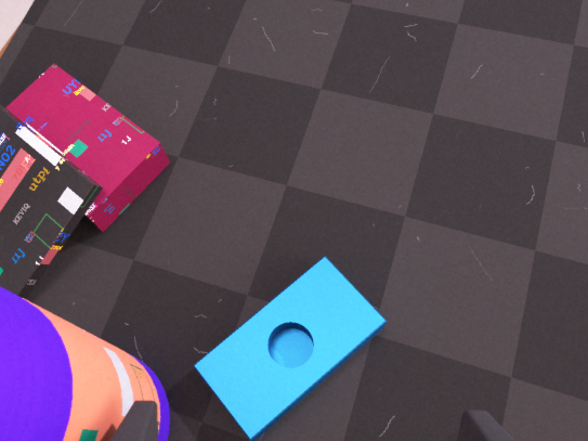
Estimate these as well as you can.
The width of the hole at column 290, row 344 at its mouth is 1.8 centimetres.
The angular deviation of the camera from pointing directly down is 23°.
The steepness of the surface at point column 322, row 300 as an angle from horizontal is 0°.
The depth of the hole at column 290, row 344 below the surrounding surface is 1.2 centimetres.
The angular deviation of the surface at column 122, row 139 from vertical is 90°.
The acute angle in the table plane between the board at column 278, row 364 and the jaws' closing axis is 41°.
